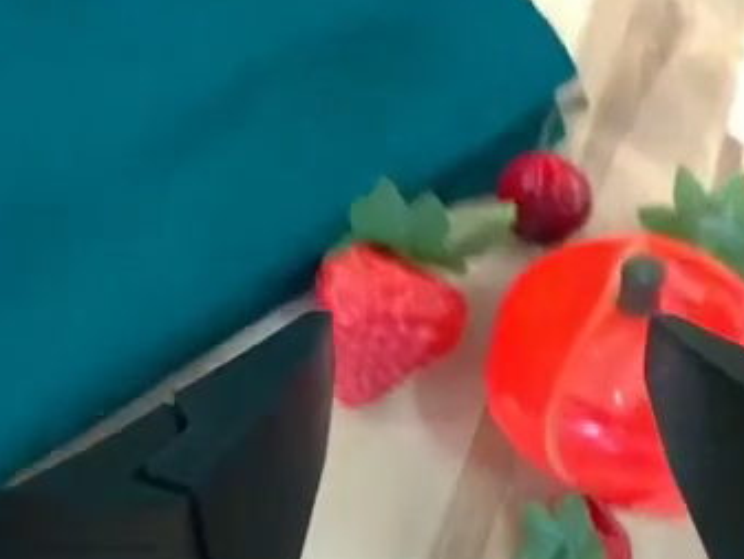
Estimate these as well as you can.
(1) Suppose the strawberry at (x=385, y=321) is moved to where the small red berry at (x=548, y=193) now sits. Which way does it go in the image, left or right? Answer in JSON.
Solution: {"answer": "right"}
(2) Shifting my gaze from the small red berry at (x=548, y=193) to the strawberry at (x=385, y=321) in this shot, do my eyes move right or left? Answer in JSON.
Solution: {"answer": "left"}
